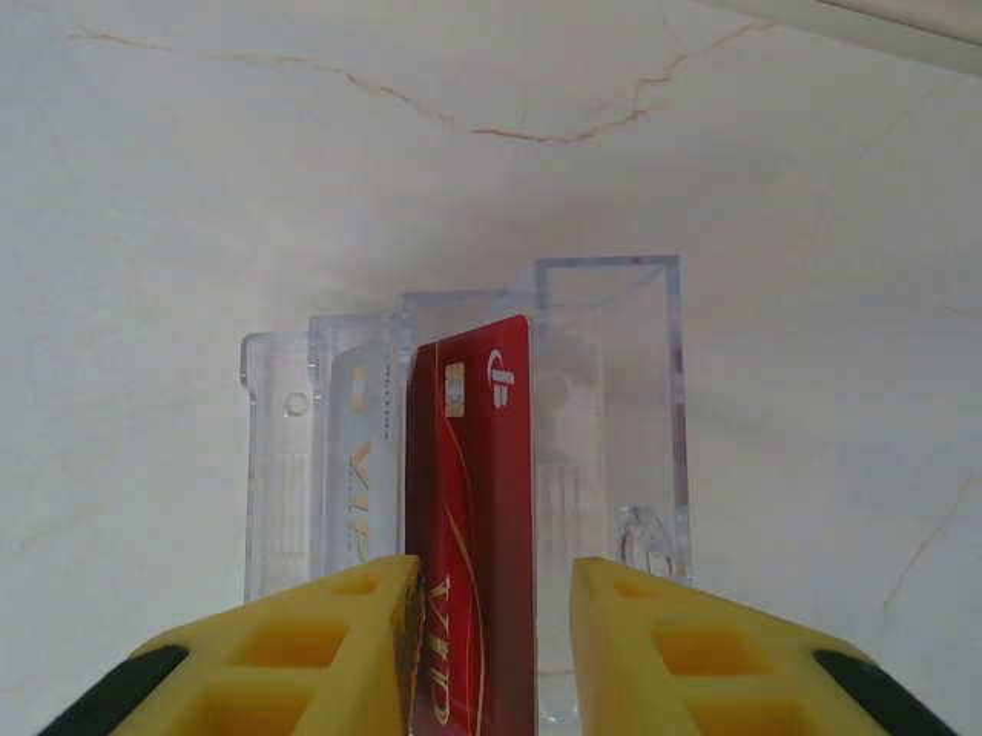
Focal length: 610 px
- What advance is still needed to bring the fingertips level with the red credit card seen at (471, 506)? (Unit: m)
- 0.020 m
